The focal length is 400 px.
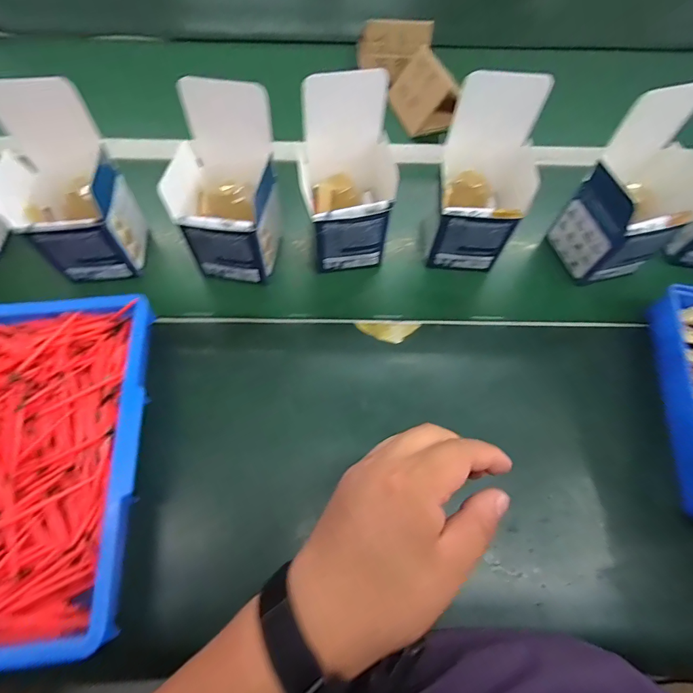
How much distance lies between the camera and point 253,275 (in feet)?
1.46

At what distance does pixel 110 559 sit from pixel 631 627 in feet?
1.37

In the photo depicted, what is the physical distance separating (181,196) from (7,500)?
298 mm

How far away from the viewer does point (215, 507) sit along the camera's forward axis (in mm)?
395

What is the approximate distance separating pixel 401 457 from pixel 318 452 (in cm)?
18.8

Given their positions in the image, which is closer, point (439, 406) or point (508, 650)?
point (508, 650)

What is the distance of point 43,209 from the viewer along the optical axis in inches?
15.48

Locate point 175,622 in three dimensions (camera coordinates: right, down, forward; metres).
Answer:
(-0.152, 0.243, 0.364)

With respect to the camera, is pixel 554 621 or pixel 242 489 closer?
pixel 554 621

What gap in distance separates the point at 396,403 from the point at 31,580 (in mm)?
321

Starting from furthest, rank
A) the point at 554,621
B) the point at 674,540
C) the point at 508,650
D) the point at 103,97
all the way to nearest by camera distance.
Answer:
the point at 103,97 > the point at 674,540 > the point at 554,621 > the point at 508,650

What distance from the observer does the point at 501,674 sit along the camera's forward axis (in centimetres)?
26.9

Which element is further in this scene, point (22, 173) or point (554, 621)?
point (22, 173)

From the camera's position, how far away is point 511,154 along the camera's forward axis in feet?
1.35

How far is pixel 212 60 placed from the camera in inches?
28.38

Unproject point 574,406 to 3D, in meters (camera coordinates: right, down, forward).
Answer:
(0.234, 0.060, 0.423)

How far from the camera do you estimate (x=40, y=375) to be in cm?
35.6

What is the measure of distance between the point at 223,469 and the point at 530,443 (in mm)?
306

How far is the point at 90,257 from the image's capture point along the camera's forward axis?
16.51 inches

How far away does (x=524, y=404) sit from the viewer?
16.66 inches

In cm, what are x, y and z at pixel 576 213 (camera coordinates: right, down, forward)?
(26.0, -15.2, 45.2)

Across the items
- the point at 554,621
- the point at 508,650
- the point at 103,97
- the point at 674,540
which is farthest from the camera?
the point at 103,97

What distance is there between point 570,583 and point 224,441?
32.9 centimetres
